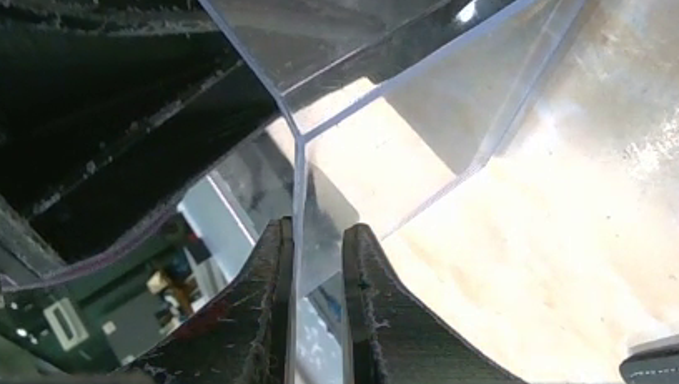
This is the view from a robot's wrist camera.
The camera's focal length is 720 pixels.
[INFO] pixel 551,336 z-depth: 22 cm
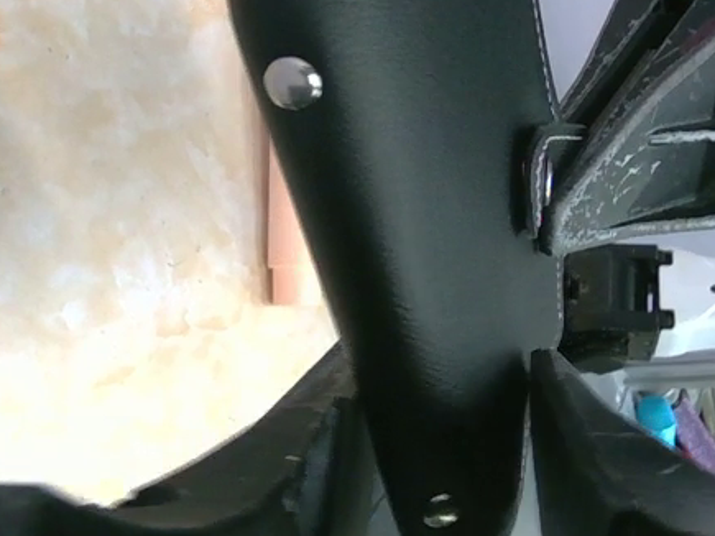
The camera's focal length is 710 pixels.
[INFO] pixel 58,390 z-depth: 30 cm
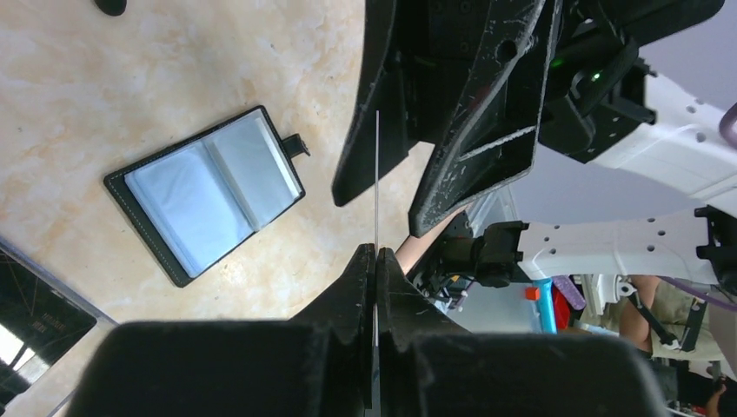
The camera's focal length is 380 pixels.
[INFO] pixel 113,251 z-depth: 28 cm
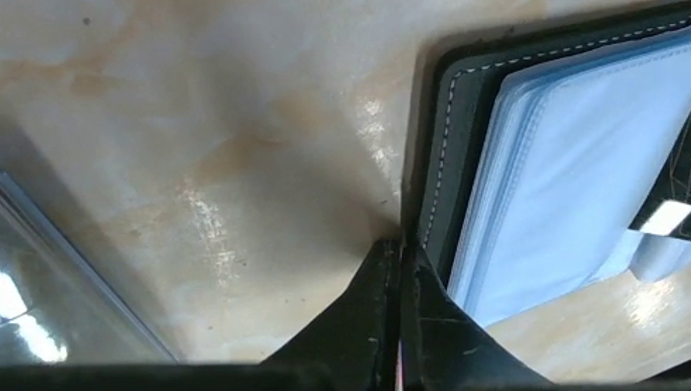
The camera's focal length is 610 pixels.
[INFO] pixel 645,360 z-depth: 31 cm
